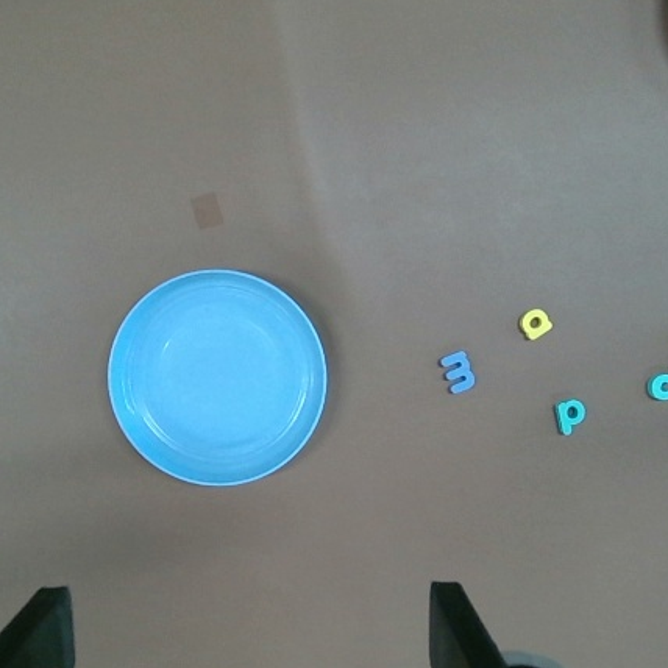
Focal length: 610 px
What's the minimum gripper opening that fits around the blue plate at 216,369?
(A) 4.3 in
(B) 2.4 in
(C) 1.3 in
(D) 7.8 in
(D)

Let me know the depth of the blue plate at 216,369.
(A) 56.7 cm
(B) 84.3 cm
(A)

